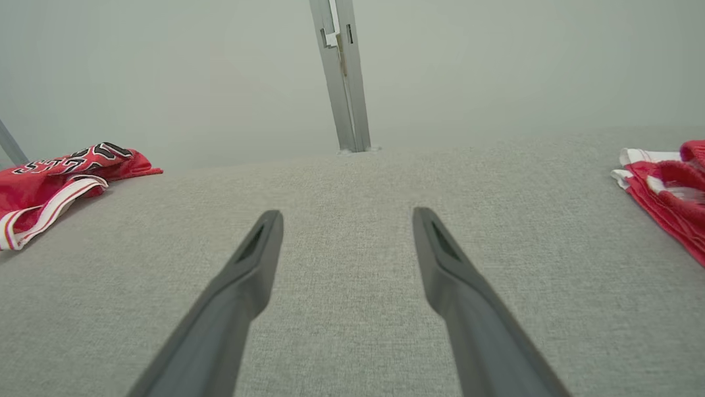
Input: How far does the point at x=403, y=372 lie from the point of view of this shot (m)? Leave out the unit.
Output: 0.188
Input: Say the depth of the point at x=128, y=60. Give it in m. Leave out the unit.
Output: 0.703
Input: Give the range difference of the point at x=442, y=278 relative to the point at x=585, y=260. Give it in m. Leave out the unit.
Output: -0.150
